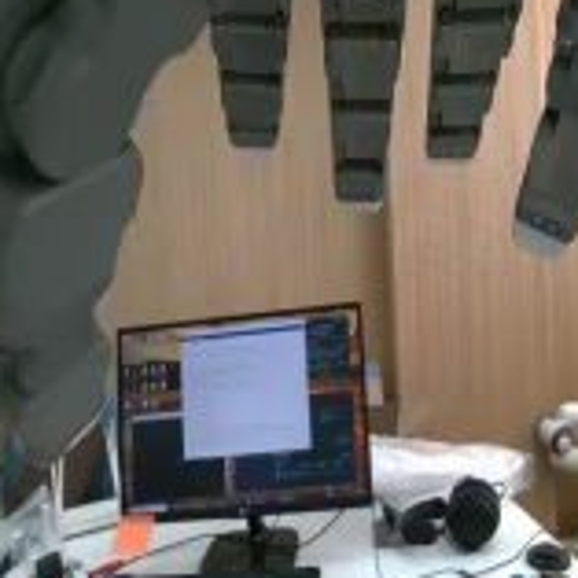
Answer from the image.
Of the monitor at [244, 410] and the spot at [421, 219], the one with the larger depth is the spot at [421, 219].
Looking through the camera, the spot at [145, 491] is about four feet away.
The spot at [535, 425] appears at a camera distance of eight feet.
Of the pair the spot at [215, 255] and the spot at [255, 388], the one farther out is the spot at [215, 255].
Looking through the camera, the spot at [351, 314] is about three feet away.
The spot at [439, 336] lies at roughly eight feet from the camera.
From the monitor at [244, 410] to the spot at [439, 336] it is five feet.
